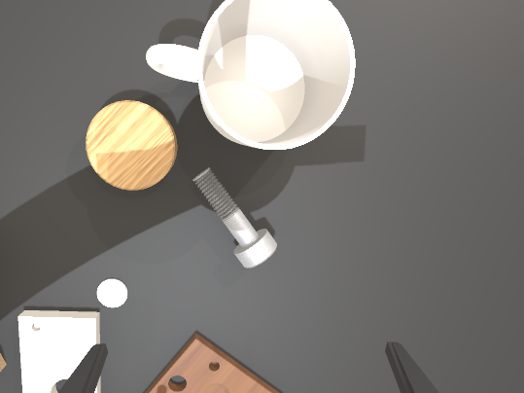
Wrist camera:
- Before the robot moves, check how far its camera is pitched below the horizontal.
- 79 degrees
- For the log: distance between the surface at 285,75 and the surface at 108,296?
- 0.214 meters
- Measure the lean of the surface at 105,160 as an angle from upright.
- 90 degrees
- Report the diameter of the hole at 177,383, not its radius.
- 0.015 meters
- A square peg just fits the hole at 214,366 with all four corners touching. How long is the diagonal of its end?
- 0.009 meters
